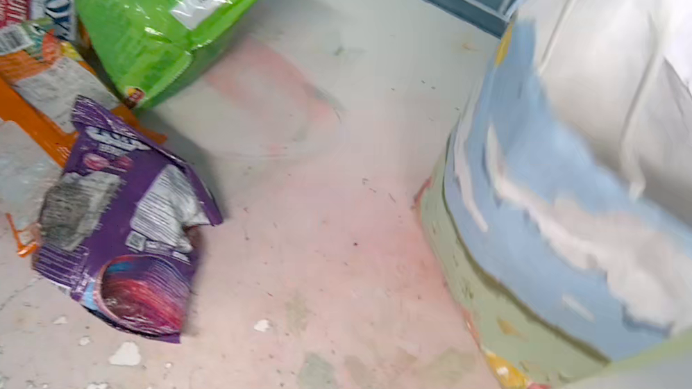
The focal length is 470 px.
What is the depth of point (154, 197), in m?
0.363
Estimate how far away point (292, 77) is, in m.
0.488
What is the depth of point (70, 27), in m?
0.401
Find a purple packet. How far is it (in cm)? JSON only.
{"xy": [125, 201], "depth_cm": 35.2}
